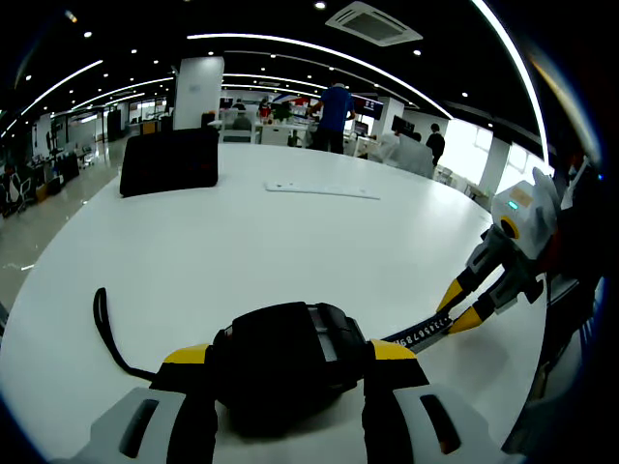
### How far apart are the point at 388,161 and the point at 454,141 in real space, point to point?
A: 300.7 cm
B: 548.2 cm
B

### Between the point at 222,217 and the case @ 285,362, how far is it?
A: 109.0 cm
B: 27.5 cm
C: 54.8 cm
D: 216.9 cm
B

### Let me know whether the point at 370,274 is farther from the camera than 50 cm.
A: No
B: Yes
A

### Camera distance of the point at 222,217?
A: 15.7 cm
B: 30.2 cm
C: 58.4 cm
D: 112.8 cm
B

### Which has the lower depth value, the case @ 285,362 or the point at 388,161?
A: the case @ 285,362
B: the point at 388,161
A

